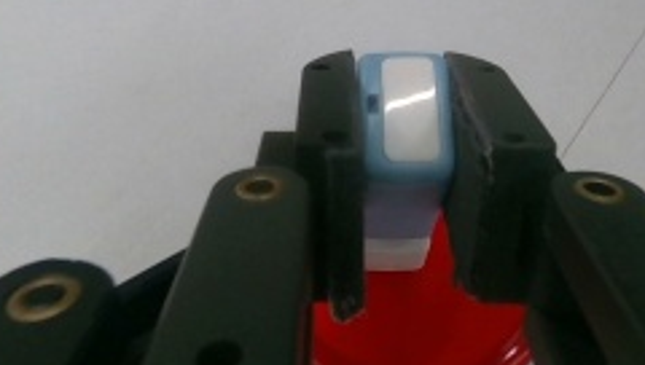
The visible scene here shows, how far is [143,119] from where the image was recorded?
18.0cm

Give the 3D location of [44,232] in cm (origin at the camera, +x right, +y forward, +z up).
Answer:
(-7.6, 16.6, -1.4)

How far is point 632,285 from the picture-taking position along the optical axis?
6.0 centimetres

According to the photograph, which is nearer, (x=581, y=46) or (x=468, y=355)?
(x=468, y=355)

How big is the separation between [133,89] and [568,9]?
0.479 feet

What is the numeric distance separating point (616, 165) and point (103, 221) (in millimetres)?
148

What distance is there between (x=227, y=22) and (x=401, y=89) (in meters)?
0.109

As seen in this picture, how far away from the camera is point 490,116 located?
3.49 inches

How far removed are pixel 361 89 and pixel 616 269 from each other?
0.056 meters

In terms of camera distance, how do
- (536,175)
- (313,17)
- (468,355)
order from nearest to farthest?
(536,175) < (468,355) < (313,17)

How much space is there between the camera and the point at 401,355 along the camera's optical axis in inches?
5.28

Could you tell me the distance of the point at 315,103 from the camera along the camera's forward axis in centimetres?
9.7

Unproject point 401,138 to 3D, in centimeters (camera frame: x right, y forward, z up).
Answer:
(1.4, 9.9, 0.8)

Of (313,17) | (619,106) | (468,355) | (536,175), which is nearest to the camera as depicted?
(536,175)

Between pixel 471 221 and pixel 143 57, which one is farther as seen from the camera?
pixel 143 57

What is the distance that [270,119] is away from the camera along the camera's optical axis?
0.178 m

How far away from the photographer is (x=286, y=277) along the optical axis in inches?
2.51

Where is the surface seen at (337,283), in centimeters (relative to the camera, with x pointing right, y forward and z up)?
(0.2, 9.0, -1.5)

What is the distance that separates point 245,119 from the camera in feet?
0.586

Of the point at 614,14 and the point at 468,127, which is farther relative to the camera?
the point at 614,14

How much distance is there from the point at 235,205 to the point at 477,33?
139 mm

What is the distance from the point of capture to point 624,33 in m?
0.186
